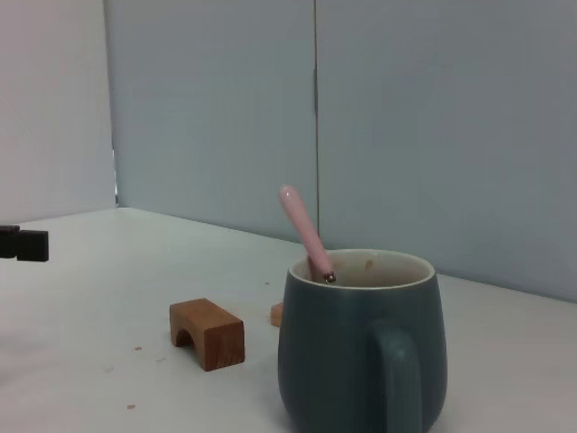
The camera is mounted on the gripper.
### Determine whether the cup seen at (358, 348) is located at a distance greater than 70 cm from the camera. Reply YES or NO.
NO

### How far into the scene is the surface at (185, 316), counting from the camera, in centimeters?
About 46.2 cm from the camera.

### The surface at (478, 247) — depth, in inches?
It's 24.5 in away.

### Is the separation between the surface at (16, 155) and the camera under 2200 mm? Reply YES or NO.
YES

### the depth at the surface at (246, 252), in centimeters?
It's 74.6 cm away.

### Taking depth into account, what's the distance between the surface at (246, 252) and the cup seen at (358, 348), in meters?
It comes to 0.424 m.

